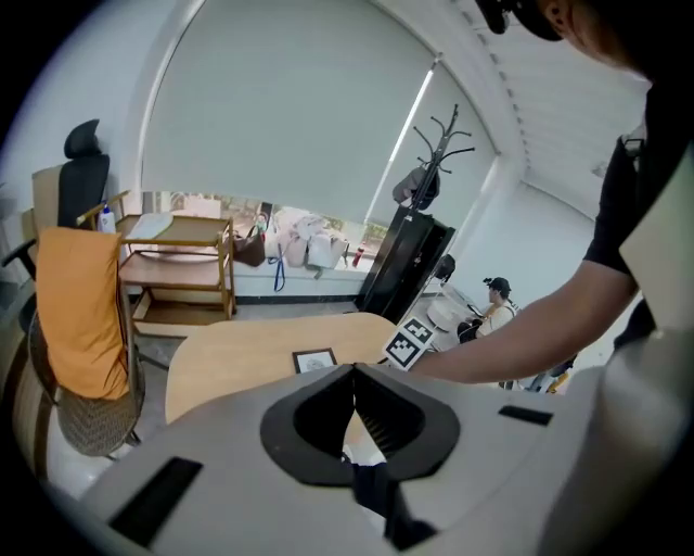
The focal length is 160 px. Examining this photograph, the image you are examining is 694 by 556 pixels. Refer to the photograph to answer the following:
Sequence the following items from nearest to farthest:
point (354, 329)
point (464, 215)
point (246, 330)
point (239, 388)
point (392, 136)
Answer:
point (239, 388)
point (246, 330)
point (354, 329)
point (392, 136)
point (464, 215)

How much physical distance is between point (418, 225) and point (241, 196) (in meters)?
1.18

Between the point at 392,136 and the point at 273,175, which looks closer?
the point at 273,175

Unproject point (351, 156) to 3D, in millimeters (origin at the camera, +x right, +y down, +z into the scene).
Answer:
(20, -898, 1031)

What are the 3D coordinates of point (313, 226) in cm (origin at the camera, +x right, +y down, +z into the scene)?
(-25.2, -38.3, 112.6)

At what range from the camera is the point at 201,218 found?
630mm

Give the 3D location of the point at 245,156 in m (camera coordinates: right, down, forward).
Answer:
(-0.630, -0.750, 0.760)

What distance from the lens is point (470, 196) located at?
1782mm

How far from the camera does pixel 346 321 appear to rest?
2.529ft

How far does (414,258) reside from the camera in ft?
3.72

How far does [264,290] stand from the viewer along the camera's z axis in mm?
1146

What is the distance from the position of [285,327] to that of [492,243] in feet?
10.02

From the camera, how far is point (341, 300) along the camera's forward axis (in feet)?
5.26

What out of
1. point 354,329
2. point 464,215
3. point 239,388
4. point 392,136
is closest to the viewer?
point 239,388

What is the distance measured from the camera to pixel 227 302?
72.6 centimetres

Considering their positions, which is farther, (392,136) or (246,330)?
(392,136)

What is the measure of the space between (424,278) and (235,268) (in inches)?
50.59

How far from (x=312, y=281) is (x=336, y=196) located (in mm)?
703

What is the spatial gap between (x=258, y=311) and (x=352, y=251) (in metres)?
1.01

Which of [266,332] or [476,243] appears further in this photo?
[476,243]

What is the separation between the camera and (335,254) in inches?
49.23

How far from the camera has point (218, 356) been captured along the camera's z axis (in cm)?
40.6

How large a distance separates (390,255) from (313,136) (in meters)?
0.96
